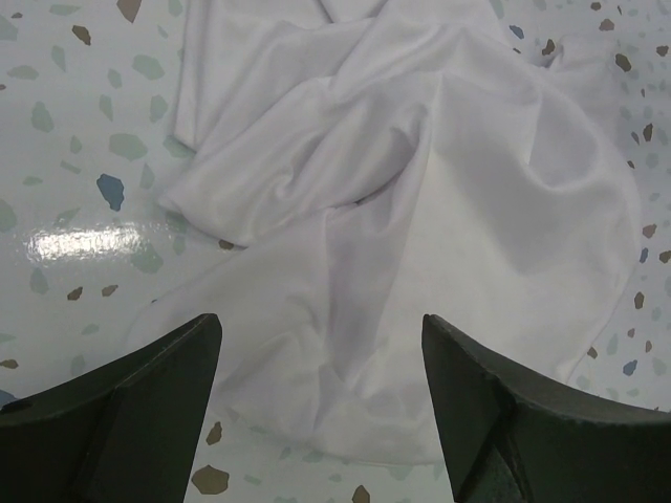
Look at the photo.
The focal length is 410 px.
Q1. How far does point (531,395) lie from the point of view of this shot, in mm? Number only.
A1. 77

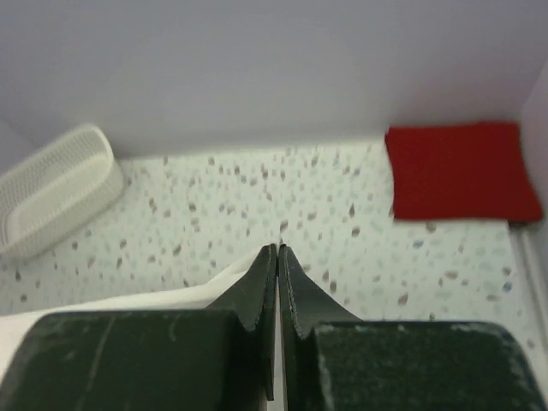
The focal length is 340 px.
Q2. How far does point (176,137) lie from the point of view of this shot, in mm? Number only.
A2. 830

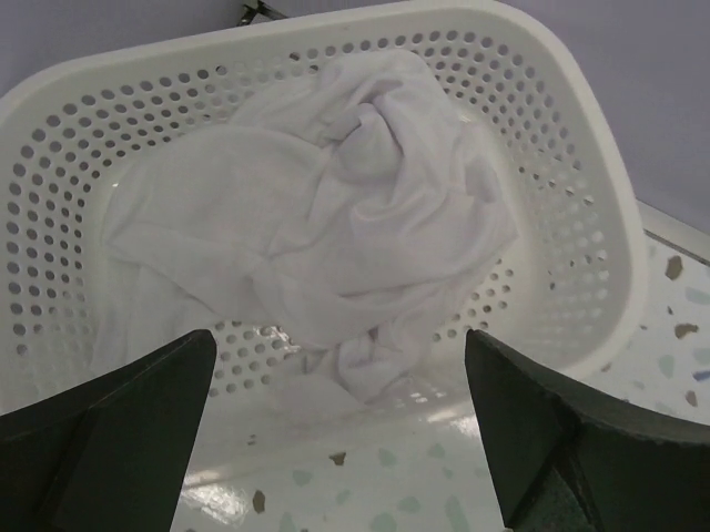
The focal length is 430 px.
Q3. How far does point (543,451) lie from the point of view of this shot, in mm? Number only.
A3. 88

